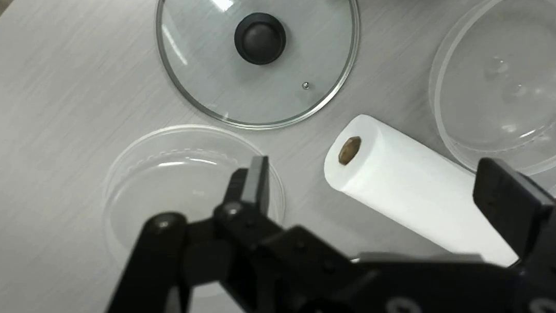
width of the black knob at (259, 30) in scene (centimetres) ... 6
